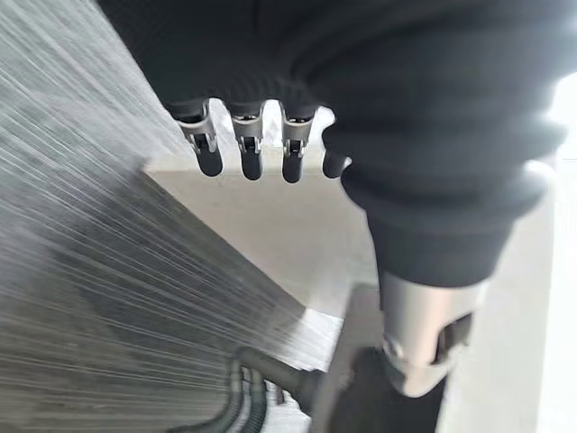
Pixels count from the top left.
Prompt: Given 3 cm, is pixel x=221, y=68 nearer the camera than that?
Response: No

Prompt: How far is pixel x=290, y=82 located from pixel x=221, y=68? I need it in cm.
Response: roughly 2 cm

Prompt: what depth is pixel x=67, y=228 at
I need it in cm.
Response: About 60 cm from the camera.

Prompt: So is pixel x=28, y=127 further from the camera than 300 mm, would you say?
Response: Yes

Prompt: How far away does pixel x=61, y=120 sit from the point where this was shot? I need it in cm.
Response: Close to 57 cm.

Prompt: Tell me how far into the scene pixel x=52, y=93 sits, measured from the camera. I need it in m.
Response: Roughly 0.55 m.

